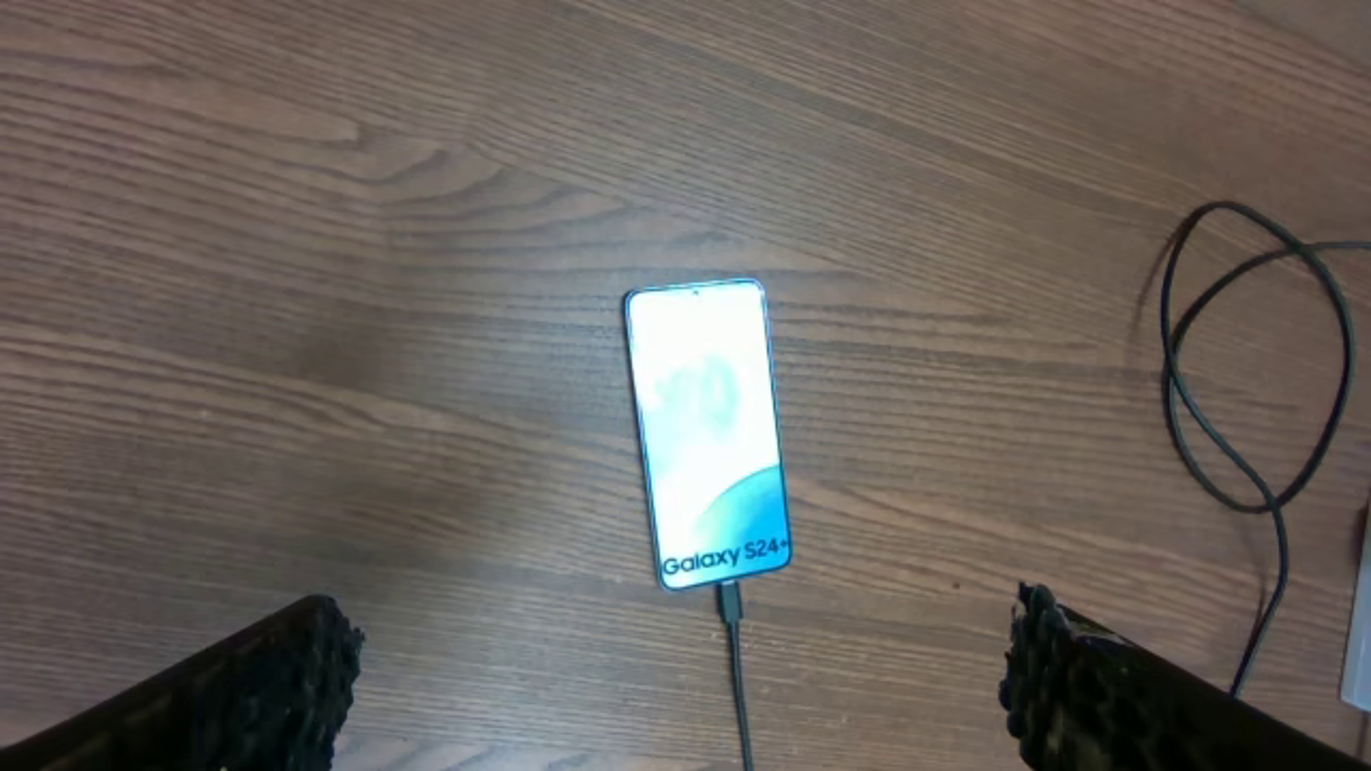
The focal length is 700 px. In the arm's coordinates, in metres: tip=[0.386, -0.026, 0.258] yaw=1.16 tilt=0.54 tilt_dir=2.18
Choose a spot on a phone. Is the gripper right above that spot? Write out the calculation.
Phone: at (697, 322)
Spot straight below the gripper: (528, 450)
Gap right in the image ≈ 0.084 m
Gap up in the image ≈ 0.066 m
Image right, in the arm's axes = (cos(yaw), sin(yaw)) = (cos(1.16), sin(1.16)) = (0.399, 0.917)
Image up, in the arm's axes = (-sin(yaw), cos(yaw)) = (-0.917, 0.399)
Move = gap right × image right + gap up × image up = 0.084 × (0.399, 0.917) + 0.066 × (-0.917, 0.399) = (-0.027, 0.103) m
New position = tip + move = (0.386, -0.026) + (-0.027, 0.103) = (0.359, 0.077) m
Length of the move = √((-0.027)² + 0.103²) = 0.106 m
Lined up (within 0.02 m)? 0.106 ≥ 0.02, so no
